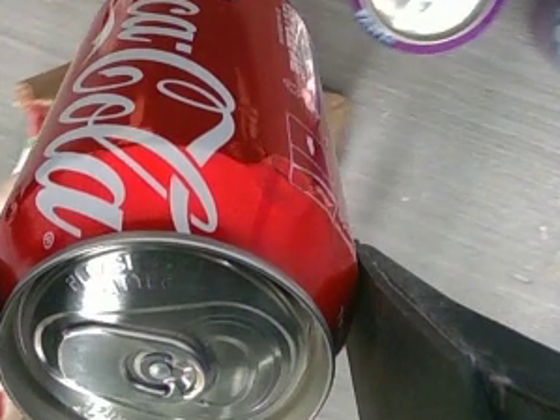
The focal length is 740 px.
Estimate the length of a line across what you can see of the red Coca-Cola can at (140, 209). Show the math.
Actual size ≈ 5.9 cm
Opposite edges: (18, 180), (355, 260)
Size in pixels = √((355 - 18)² + (260 - 180)²) = 346 px
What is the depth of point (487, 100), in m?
0.404
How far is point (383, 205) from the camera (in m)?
0.435
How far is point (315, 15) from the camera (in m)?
0.419
